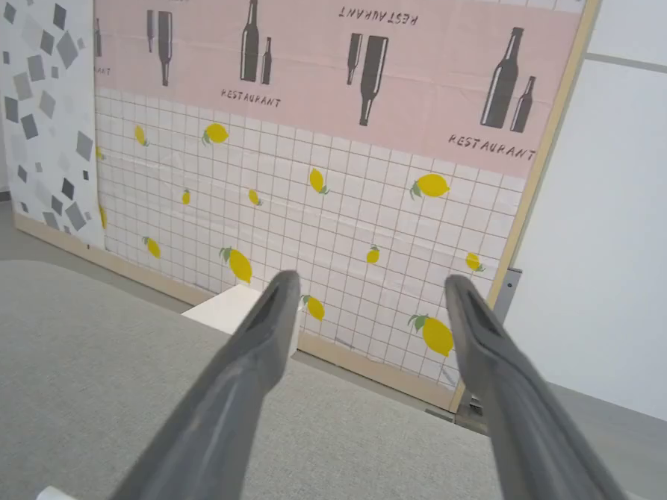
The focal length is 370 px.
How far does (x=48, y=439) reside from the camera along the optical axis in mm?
324

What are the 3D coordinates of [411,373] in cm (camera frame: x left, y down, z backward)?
(-20.7, 32.8, -96.5)

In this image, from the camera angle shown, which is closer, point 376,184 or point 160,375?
point 160,375

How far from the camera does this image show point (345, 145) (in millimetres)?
879

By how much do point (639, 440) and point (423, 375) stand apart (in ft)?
2.072

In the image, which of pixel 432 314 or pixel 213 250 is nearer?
pixel 432 314

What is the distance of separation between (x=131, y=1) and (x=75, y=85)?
0.351m

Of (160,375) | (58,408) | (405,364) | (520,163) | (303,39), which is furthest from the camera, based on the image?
(405,364)

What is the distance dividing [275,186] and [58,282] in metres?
0.530

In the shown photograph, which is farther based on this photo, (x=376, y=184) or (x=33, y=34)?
(x=33, y=34)

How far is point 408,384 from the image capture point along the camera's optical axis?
0.975 metres

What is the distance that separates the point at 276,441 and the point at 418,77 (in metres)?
0.731

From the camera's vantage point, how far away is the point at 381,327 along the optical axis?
0.968 meters

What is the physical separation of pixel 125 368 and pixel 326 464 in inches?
9.81

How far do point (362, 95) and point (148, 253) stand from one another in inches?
35.10

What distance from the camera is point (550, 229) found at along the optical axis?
88.1 centimetres

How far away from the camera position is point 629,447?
0.917 meters

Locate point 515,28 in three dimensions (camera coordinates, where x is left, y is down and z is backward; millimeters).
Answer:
(-349, -427, -674)

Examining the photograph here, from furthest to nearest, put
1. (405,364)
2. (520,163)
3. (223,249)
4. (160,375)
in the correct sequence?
(223,249) → (405,364) → (520,163) → (160,375)

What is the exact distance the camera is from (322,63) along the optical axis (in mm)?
848

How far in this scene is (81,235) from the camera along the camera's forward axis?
1.403 meters

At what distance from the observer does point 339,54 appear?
32.57 inches

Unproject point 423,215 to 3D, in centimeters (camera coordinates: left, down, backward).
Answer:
(-20.9, -8.1, -84.4)
